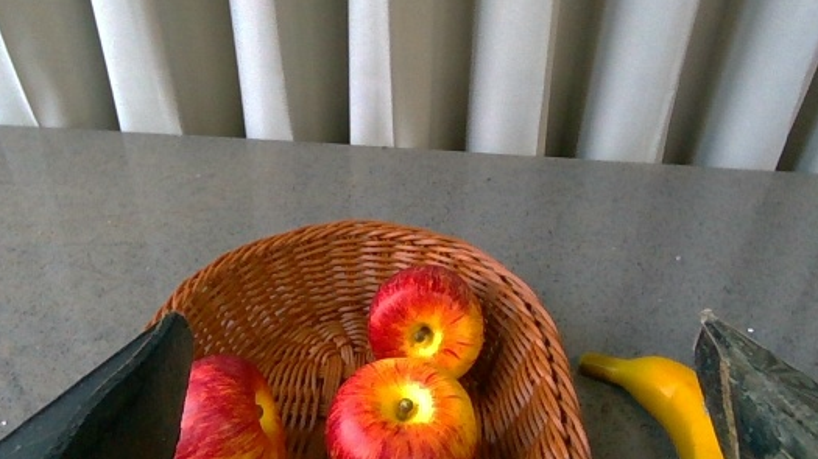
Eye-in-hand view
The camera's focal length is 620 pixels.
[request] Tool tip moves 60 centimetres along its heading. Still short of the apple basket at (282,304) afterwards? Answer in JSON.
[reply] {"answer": false}
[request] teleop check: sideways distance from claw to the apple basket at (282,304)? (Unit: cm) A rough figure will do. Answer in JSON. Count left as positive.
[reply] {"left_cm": 8}
